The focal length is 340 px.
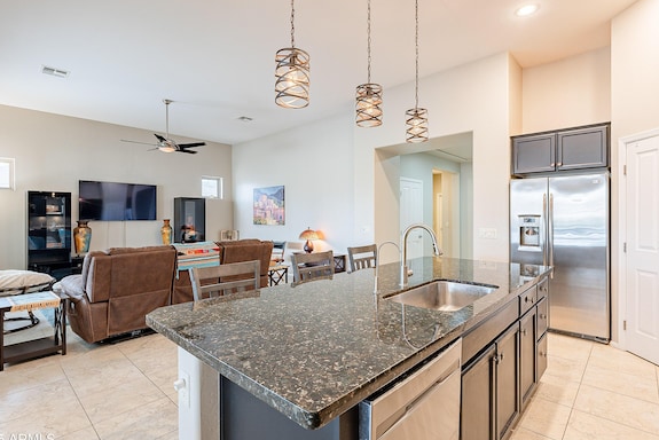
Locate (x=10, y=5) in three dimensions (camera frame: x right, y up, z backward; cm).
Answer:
(-291, 197, -317)

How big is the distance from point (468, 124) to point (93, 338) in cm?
482

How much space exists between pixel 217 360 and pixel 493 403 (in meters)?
1.40

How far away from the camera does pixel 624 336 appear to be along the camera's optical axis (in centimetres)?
329

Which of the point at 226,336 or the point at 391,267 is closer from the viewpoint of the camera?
the point at 226,336

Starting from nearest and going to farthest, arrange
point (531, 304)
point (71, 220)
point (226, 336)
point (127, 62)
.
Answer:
point (226, 336)
point (531, 304)
point (127, 62)
point (71, 220)

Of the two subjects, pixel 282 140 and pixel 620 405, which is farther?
pixel 282 140

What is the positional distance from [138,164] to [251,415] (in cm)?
752

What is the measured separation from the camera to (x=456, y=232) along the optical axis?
329 inches

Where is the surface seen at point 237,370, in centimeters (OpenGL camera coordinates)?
(-26, -43, -98)

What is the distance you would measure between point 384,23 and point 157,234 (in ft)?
21.3

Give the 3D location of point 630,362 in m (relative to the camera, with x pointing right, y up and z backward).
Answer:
(2.76, -1.30, -3.03)

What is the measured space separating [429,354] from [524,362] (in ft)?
4.83

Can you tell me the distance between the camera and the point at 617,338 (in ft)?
11.1

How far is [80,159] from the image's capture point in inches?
263

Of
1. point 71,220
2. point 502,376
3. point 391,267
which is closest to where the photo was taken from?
point 502,376

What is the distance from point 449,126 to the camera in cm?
439

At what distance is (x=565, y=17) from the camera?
331 cm

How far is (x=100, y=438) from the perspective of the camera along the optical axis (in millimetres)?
2158

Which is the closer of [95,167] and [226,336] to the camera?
[226,336]

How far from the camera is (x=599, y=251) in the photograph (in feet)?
11.4

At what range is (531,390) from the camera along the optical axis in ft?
7.58

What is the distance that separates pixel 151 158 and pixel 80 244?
7.35ft
